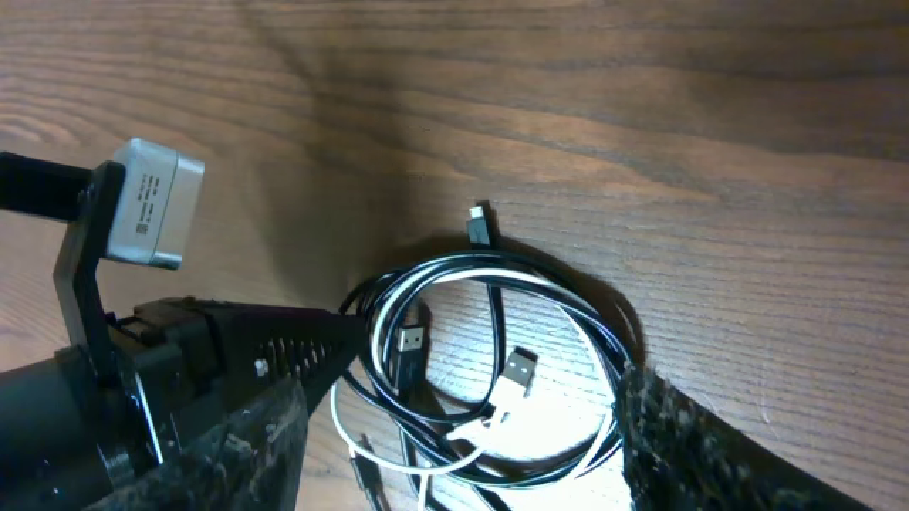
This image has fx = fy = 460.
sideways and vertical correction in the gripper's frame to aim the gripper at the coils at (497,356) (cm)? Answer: right by 2.2 cm, then down by 6.5 cm
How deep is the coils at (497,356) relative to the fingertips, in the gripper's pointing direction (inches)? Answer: 4.2 in
